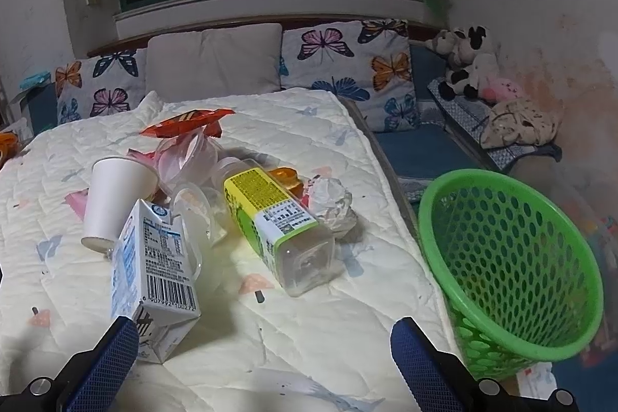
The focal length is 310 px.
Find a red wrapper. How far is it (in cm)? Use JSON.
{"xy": [189, 122], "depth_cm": 31.2}
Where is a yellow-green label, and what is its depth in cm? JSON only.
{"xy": [276, 224], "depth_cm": 22.8}
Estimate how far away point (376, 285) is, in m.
0.24
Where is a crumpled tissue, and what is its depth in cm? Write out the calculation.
Pixel: (330, 203)
Edge pixels: (309, 182), (356, 226)
Size in pixels = sqrt((356 - 309)^2 + (226 - 182)^2) = 64 px
Real size: about 5.5 cm
Depth = focal length * real size / size in pixels = 310 * 5.5 / 64 = 26.6 cm
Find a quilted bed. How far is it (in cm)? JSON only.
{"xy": [286, 387], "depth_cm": 18.5}
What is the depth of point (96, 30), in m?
1.45
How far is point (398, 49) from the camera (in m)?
1.04
